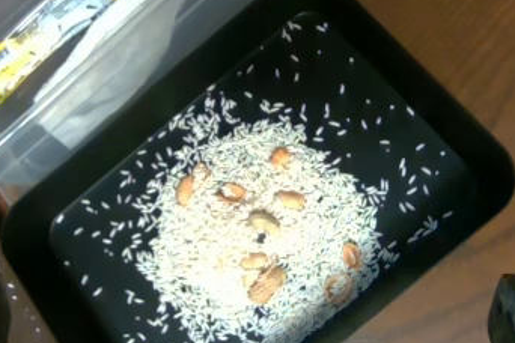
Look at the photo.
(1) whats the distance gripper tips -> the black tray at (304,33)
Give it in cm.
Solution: ~26.8 cm
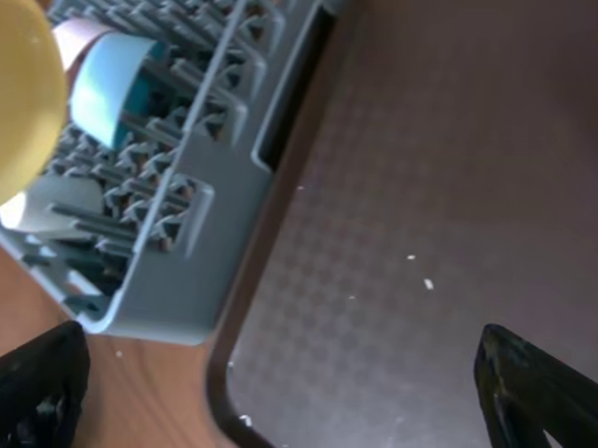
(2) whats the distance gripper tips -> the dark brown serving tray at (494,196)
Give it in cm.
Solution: ~23.3 cm
